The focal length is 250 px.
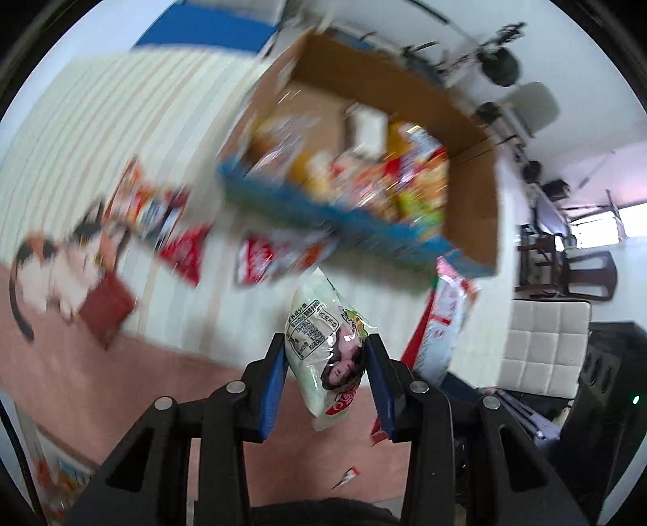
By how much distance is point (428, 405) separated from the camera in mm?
63

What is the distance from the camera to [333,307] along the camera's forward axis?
11.0 centimetres

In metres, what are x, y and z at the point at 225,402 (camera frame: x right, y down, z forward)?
(-0.033, 0.042, 0.064)

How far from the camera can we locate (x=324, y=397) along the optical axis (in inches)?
3.89

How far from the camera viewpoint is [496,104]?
1.15 metres

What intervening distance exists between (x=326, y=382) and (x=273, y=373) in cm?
2.5

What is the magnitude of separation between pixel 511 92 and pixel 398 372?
75.80 inches

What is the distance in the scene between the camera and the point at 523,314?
0.62m

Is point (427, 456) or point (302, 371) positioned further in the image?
point (302, 371)

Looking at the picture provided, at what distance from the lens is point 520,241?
1.42m

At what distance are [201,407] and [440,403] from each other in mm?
77

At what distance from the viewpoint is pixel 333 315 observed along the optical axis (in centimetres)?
10.8

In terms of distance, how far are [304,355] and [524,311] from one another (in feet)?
2.69

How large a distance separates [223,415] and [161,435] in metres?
0.02

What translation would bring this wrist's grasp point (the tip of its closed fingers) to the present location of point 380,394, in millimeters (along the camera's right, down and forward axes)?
(18, 11, -51)

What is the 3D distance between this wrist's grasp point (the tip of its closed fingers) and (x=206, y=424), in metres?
0.09

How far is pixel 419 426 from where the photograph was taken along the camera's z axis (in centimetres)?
6.0

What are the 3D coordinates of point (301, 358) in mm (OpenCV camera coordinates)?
(-13, 39, 100)

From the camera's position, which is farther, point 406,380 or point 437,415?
point 406,380

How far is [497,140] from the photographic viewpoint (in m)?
1.46

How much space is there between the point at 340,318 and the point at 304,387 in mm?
34

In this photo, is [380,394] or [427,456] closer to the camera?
[427,456]

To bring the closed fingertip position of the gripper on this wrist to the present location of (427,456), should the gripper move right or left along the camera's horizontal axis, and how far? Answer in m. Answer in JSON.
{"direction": "right", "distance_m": 0.023}

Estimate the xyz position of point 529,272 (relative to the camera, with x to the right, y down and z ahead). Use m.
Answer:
(1.455, 0.048, 1.420)
